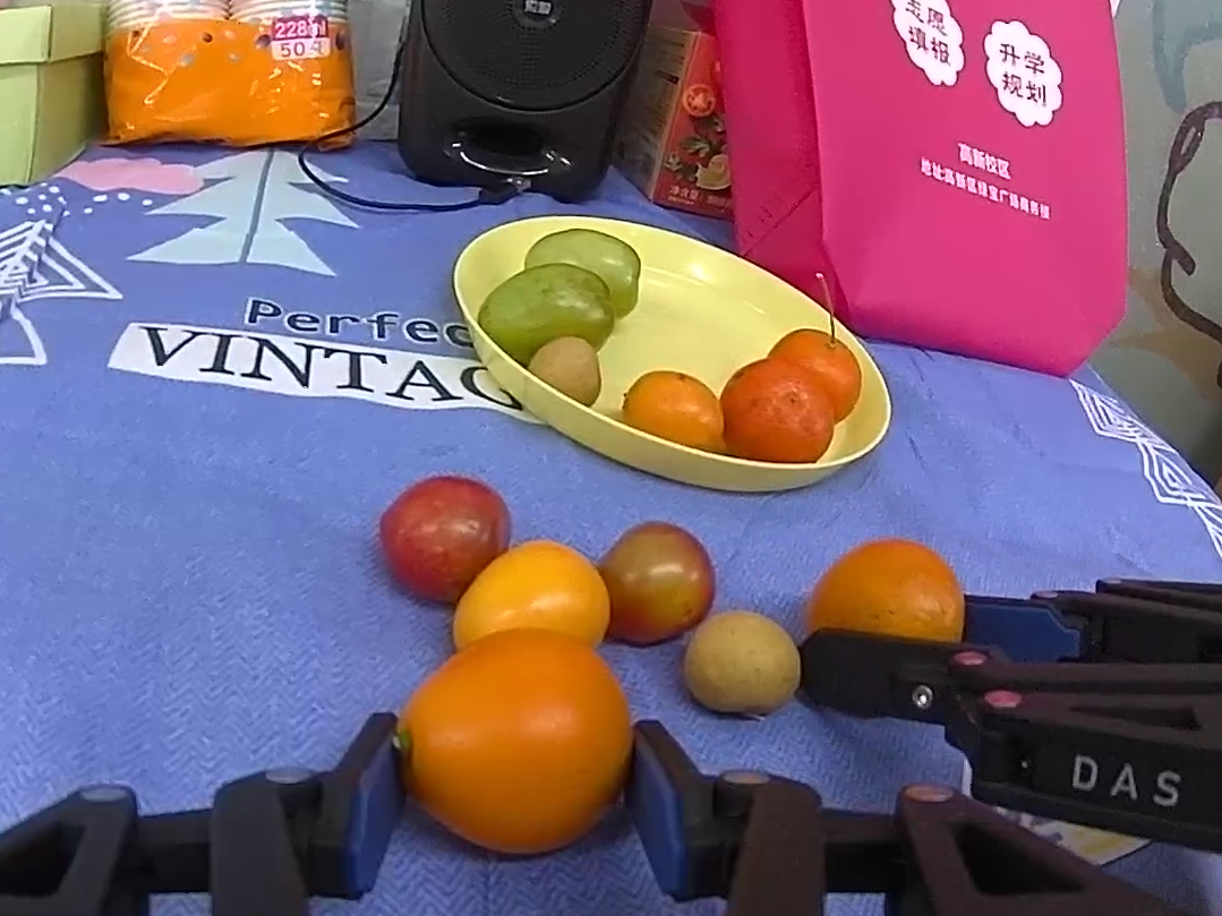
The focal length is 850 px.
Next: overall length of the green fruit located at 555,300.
about 4.8 cm
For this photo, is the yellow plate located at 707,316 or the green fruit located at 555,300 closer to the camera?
the green fruit
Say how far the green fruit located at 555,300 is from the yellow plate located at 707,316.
about 12.2 cm
